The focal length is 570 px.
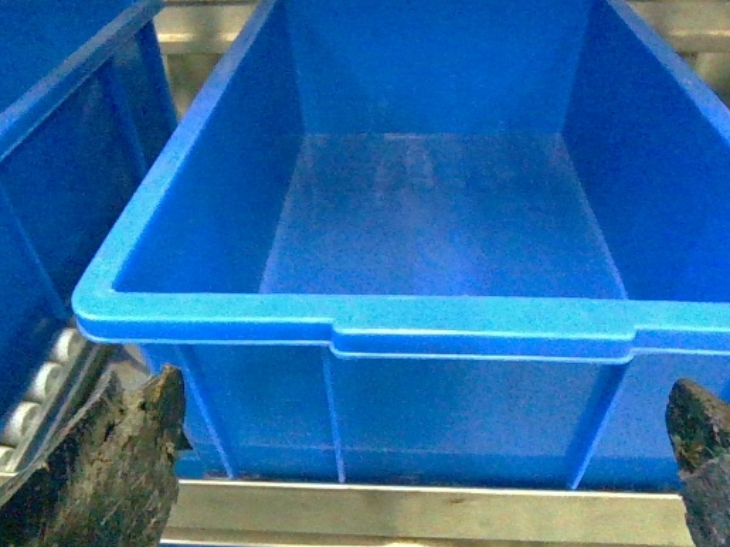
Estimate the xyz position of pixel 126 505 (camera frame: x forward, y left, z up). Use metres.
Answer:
(0.085, 0.035, -0.035)

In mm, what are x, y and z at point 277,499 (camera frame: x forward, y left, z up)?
(332, 51, -132)

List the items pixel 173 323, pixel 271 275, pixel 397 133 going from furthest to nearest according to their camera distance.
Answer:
1. pixel 397 133
2. pixel 271 275
3. pixel 173 323

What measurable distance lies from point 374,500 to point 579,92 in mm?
486

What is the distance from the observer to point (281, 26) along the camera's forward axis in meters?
0.58

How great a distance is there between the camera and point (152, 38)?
582 mm

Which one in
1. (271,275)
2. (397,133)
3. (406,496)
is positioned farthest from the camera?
(397,133)

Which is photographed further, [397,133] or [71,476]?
[397,133]

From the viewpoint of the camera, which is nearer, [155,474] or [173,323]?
[155,474]

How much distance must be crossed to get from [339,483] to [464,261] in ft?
0.80

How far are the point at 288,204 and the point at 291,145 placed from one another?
7.1 cm

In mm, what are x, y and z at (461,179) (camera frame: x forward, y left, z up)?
(612, -105, 103)

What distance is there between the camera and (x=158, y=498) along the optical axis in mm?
93

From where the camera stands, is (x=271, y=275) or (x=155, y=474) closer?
(x=155, y=474)

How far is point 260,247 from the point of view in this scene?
1.618ft

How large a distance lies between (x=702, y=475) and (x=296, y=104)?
62.1 cm

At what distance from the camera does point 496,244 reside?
530 millimetres

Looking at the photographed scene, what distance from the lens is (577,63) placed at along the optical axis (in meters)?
0.61

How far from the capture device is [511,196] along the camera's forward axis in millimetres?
584

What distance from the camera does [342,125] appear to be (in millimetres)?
689

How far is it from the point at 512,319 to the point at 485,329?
0.01 metres

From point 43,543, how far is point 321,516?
286 mm

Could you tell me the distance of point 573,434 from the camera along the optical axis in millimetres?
293
